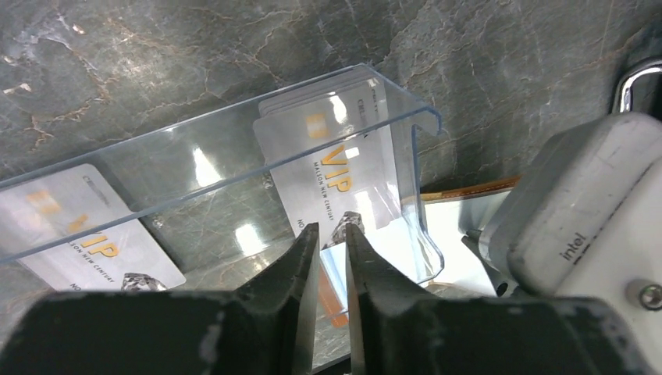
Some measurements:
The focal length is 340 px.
### In the camera's view, shifting the gripper which way, right or left, would widen the sideways gap to the metal handle near (642,66)?
A) right
B) left
B

### If the pale credit card near (62,203) were nudged slightly leftward in the image, would it get farther sideways from the metal handle near (642,66)?
A) yes
B) no
A

### Measuring the gap starting at the pale credit card near (62,203) and ending at the gripper, which direction would the ruler point, from the camera's view, right or left?
A) right
B) left
A

